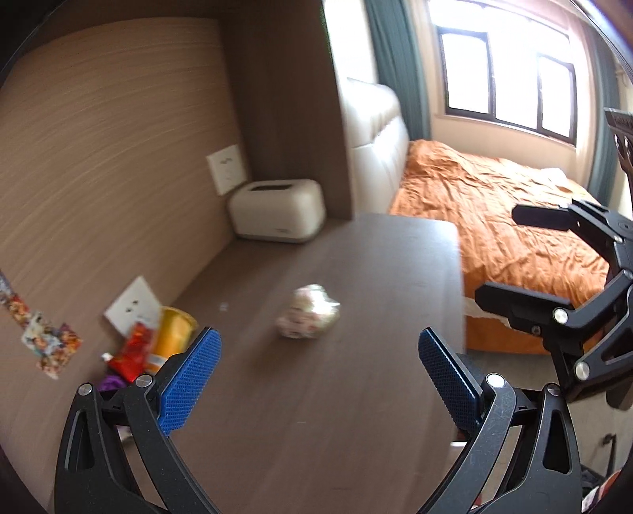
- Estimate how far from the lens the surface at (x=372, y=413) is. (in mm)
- 200mm
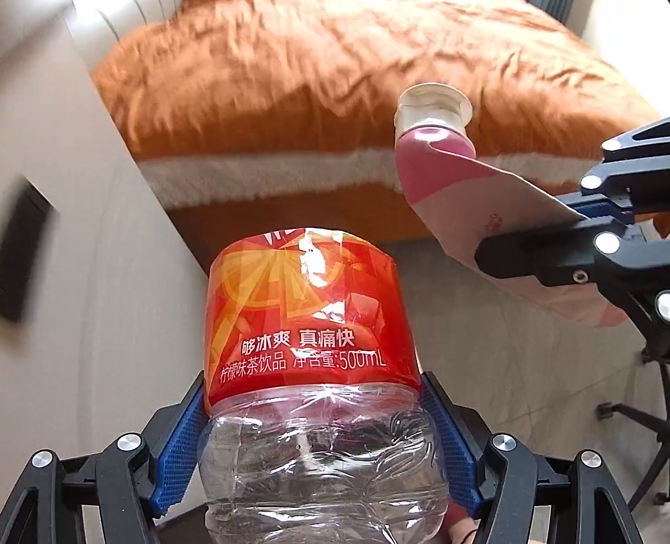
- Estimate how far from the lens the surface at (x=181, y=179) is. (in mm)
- 463mm
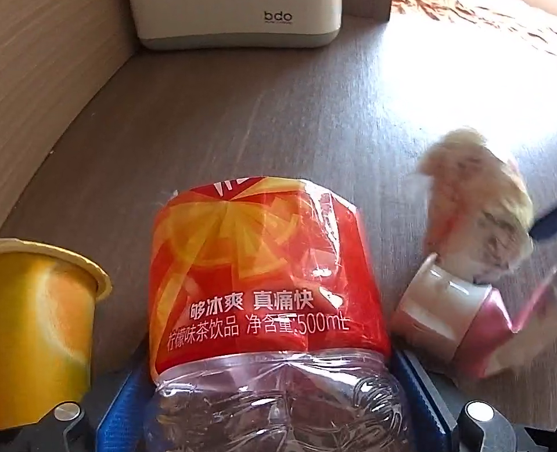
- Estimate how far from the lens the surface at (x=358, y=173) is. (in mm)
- 177mm
